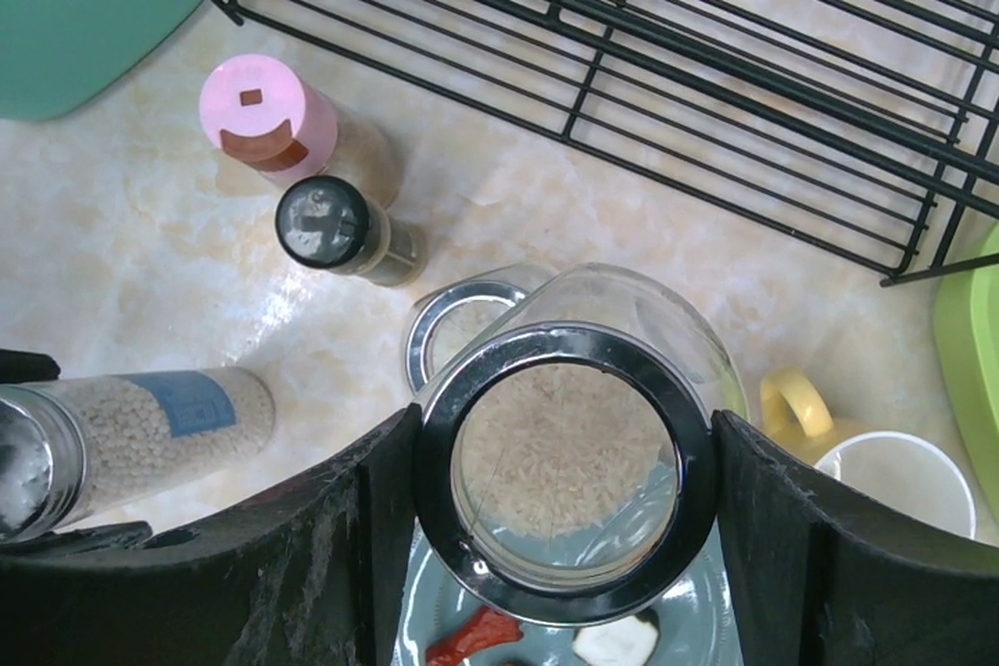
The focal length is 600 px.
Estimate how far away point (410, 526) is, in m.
0.122
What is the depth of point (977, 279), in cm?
28.3
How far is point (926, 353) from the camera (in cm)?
36.2
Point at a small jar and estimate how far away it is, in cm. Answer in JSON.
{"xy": [337, 235], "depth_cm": 25.6}
